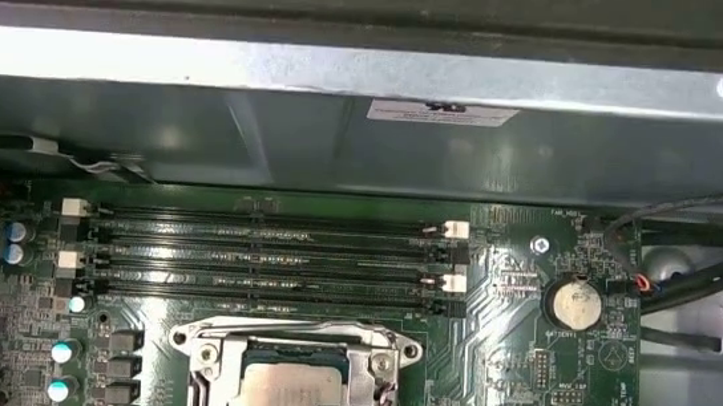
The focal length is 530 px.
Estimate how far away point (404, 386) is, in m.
0.214
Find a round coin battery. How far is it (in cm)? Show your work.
Pixel: (573, 300)
Edges: (541, 303), (602, 303)
Apparent size = 602 - 541 = 61 px
Actual size ≈ 2.4 cm
Depth = focal length × actual size / apparent size = 530 × 2.4 / 61 = 20.9 cm
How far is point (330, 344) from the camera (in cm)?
21.1
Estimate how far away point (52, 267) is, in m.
0.215
